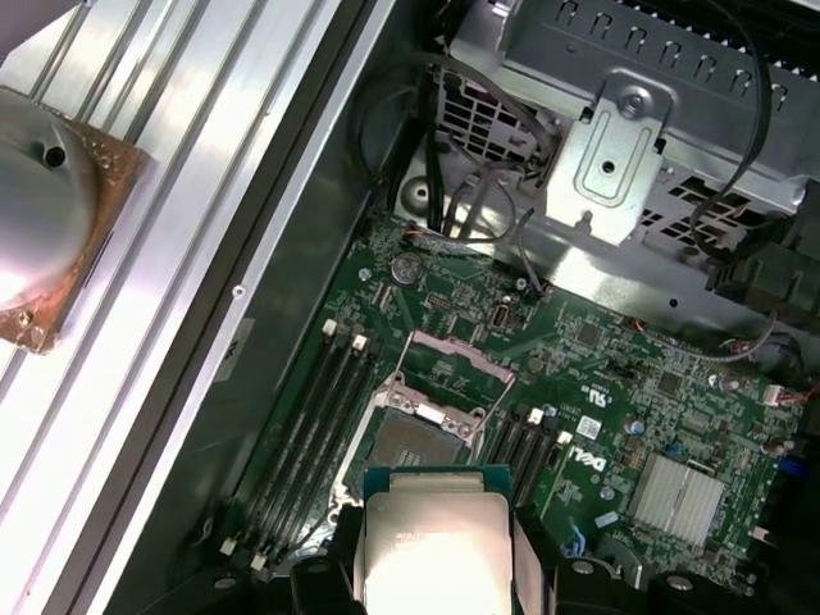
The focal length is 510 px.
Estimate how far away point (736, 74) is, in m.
0.253
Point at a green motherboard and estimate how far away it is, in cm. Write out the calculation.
Pixel: (426, 319)
Opposite edges: (288, 375), (734, 566)
Size in the image = √((734 - 288)² + (566 - 375)²) = 485 px
Physical size ≈ 29.8 cm
Distance from the camera = focal length · physical size / size in the image = 510 · 29.8 / 485 = 31.3 cm
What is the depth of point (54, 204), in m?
0.314
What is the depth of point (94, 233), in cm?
34.4
